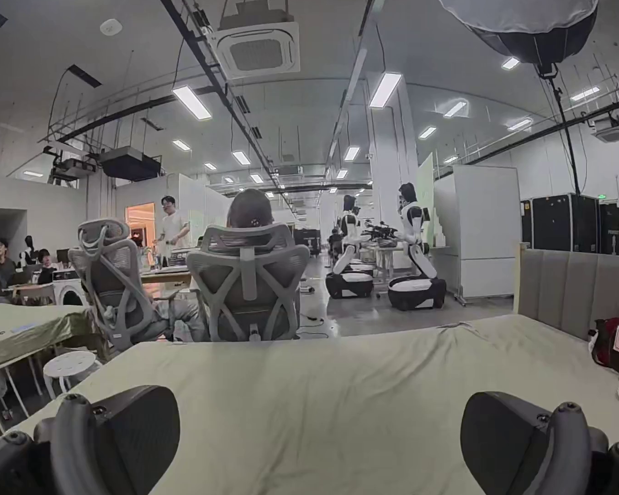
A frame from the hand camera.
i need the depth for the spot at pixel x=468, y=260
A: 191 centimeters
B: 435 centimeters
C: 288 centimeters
C: 288 centimeters
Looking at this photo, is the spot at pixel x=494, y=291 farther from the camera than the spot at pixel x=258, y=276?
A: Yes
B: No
A: Yes
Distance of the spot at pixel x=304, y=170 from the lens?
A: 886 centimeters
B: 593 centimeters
A: 886 centimeters
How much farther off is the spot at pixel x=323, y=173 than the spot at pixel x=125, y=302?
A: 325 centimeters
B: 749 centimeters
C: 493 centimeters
B: 749 centimeters
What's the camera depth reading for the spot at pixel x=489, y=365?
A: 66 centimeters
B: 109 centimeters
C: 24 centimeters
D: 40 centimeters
A: 66 centimeters
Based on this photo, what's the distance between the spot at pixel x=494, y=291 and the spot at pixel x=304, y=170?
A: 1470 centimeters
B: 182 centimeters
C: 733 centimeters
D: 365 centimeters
C: 733 centimeters
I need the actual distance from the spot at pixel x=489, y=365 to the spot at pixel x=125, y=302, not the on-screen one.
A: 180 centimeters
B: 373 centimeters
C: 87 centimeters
A: 180 centimeters
